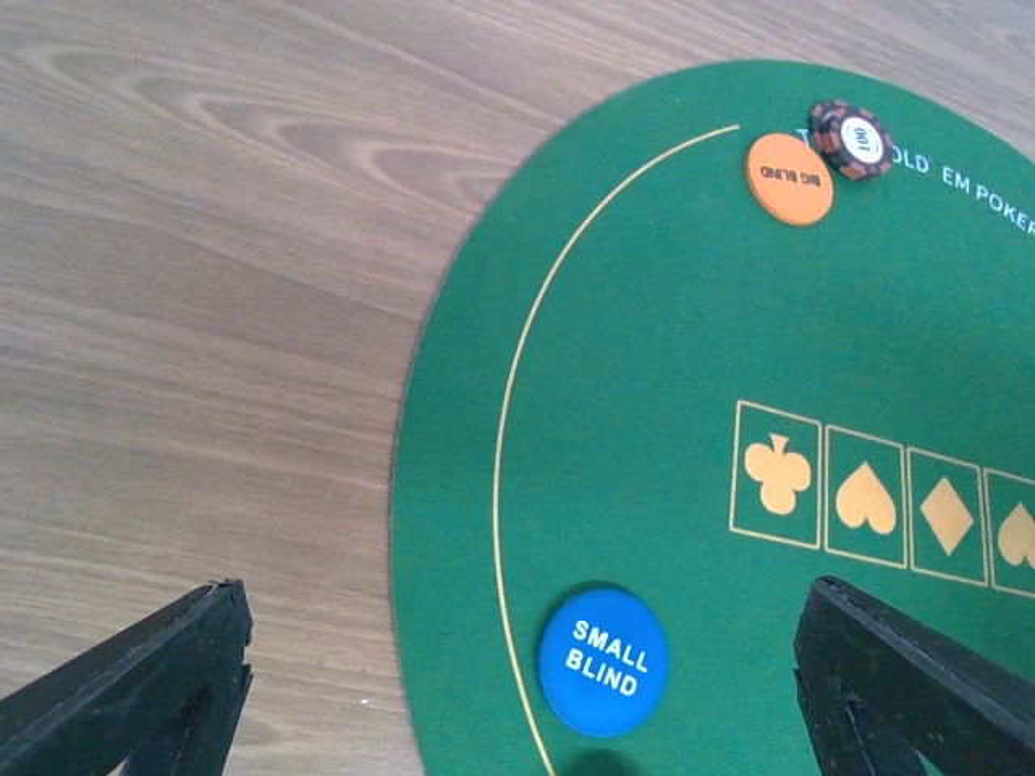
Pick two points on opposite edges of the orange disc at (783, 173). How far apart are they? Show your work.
True span: about 4.9 cm
Edge pixels: (753, 143), (824, 214)
Span in pixels = sqrt((824 - 753)^2 + (214 - 143)^2) = 100 px
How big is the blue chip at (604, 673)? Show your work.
True span: about 4.8 cm
Edge pixels: (604, 589), (604, 736)
Span in pixels = 736 - 589 = 147 px
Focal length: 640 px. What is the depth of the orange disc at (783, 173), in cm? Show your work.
Distance from the camera = focal length * true span / span in pixels = 640 * 4.9 / 100 = 31.4 cm
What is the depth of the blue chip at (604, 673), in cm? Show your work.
Distance from the camera = focal length * true span / span in pixels = 640 * 4.8 / 147 = 20.9 cm
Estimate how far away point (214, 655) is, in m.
0.084
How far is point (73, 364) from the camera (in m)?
0.201
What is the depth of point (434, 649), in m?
0.207
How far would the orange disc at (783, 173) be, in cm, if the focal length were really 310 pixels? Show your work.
Distance from the camera = focal length * true span / span in pixels = 310 * 4.9 / 100 = 15.2 cm
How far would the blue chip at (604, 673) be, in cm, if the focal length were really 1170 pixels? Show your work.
Distance from the camera = focal length * true span / span in pixels = 1170 * 4.8 / 147 = 38.2 cm
